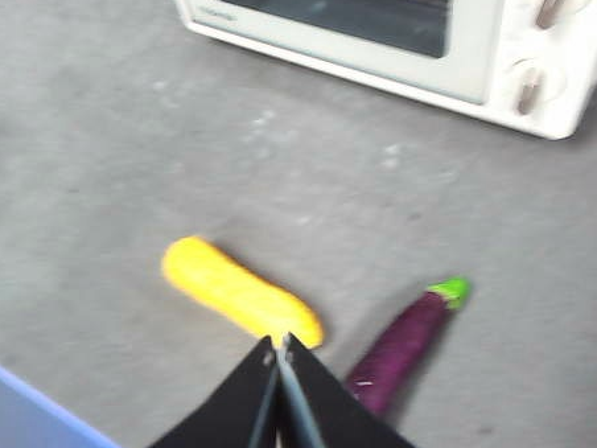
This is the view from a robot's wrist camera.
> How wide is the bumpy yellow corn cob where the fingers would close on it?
34 mm
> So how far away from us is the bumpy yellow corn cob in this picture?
429 mm
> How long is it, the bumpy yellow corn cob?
133 mm
